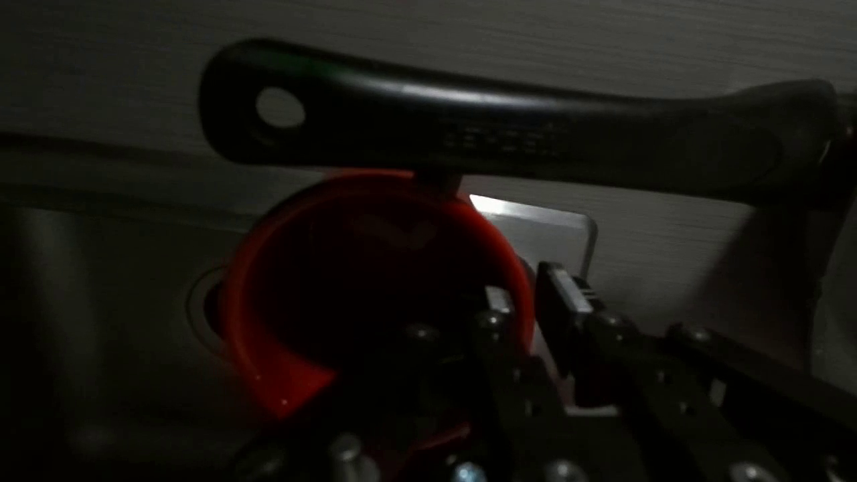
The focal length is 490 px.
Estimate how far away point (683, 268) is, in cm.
23.1
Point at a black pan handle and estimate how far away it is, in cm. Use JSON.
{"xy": [502, 127], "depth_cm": 12.3}
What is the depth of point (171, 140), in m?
0.207
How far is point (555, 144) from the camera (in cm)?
12.7
